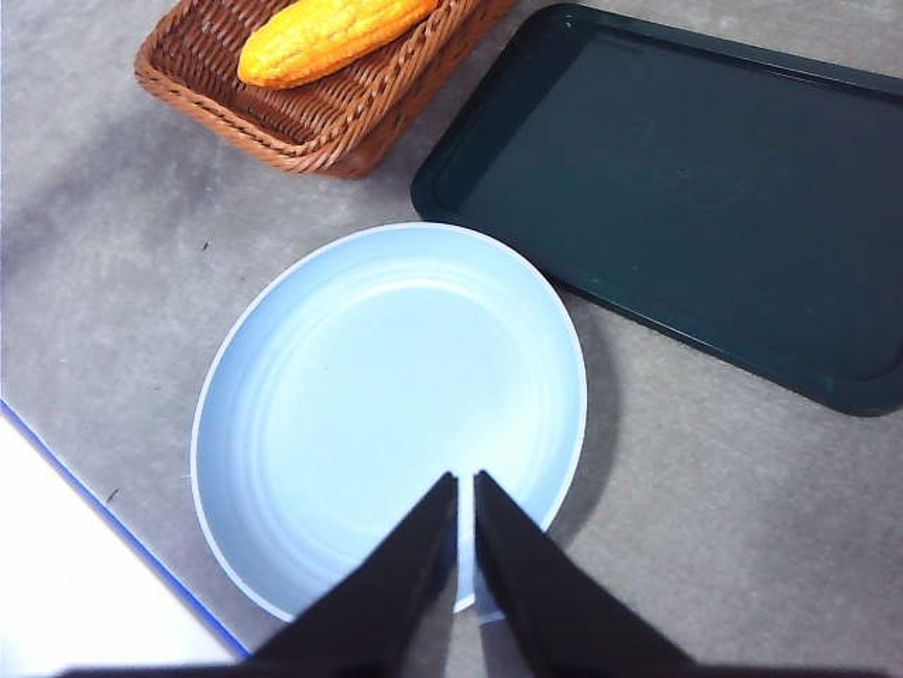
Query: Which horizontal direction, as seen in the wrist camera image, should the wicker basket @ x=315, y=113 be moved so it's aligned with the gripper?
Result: right
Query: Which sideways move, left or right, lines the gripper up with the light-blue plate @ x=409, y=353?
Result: left
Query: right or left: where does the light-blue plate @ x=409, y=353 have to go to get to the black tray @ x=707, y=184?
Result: right
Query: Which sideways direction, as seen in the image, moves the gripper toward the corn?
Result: left
